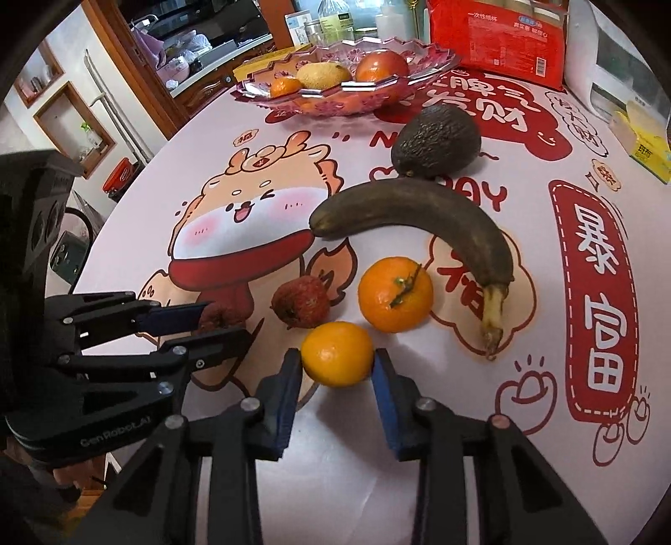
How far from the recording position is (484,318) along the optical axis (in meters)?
0.12

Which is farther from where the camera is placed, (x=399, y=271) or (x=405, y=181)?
(x=405, y=181)

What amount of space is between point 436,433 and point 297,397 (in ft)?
0.20

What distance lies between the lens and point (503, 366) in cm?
11.8

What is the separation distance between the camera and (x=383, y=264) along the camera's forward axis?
0.13 m

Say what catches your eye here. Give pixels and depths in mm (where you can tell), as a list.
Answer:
- dark avocado (436, 140): 148 mm
- yellow tissue box (646, 140)
- small yellow-orange mandarin (336, 353): 107 mm
- blackened banana (414, 220): 154 mm
- pink glass fruit bowl (436, 55)
- red packet (498, 40)

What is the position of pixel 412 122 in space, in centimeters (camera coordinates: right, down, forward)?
(5.7, -12.5, 15.8)

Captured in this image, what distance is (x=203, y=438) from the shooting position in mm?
61

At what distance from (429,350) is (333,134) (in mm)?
232

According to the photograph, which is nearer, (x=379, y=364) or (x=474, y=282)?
(x=379, y=364)

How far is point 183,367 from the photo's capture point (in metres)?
0.10

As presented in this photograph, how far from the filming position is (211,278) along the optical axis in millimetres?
188

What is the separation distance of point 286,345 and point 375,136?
0.21 meters

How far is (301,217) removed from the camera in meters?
0.19

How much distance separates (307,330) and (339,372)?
0.05m

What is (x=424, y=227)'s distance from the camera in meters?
0.16

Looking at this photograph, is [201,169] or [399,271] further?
[201,169]

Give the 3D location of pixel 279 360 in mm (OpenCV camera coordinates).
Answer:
(-34, 43, 148)
